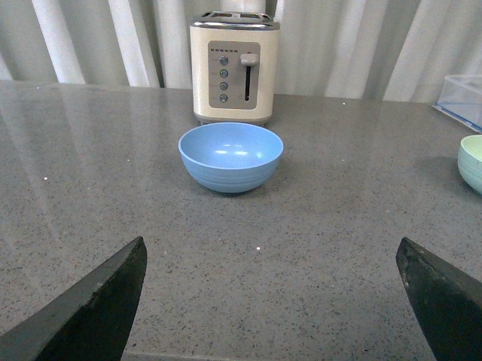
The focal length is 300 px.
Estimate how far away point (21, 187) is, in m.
0.379
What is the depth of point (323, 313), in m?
0.242
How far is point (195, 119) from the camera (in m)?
0.604
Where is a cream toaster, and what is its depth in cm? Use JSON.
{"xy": [234, 68], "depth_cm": 49.5}
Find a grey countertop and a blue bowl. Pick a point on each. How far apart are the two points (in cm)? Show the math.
Grey countertop: at (91, 173), depth ~ 41.3 cm
Blue bowl: at (231, 157), depth ~ 44.1 cm
Gap in the image plane ~ 19.4 cm
Depth gap = 44.1 - 41.3 = 2.8 cm
Straight-line distance = sqrt(gap in the image plane**2 + depth gap**2) = sqrt(19.4**2 + 2.8**2) = 19.6 cm
